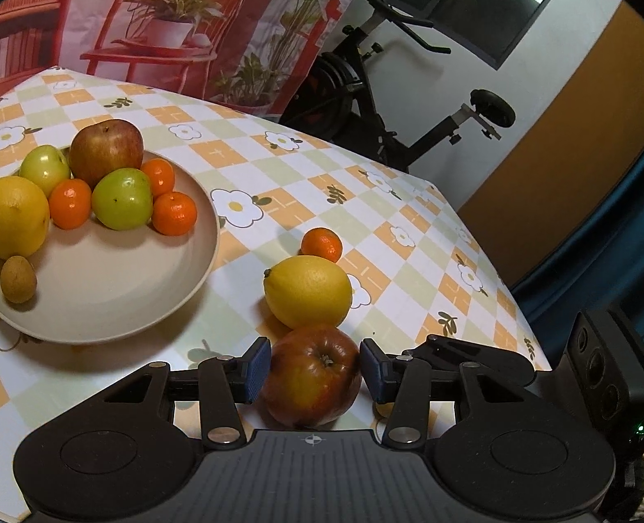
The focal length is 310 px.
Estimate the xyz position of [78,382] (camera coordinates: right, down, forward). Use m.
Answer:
(-0.137, 0.067, 0.122)

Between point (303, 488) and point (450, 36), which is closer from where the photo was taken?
point (303, 488)

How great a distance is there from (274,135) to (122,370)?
0.40m

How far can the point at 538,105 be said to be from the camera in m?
1.02

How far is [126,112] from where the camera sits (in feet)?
1.01

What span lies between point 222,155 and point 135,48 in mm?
615

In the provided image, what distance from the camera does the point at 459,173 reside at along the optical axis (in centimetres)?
137.7

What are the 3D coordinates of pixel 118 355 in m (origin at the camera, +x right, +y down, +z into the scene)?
(-0.121, 0.055, 0.146)

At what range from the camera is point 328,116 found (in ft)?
4.31

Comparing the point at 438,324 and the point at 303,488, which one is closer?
the point at 303,488

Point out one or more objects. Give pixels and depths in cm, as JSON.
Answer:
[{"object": "plate", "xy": [115, 295], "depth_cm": 16.5}]

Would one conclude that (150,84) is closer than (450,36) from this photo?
Yes

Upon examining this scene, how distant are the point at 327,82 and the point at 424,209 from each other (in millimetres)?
1007

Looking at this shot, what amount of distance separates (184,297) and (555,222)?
986 mm

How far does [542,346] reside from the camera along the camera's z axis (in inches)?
24.41

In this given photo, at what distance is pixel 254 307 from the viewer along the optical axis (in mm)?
223

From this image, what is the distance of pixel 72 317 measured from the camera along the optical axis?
13.7 centimetres

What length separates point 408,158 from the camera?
120.6cm
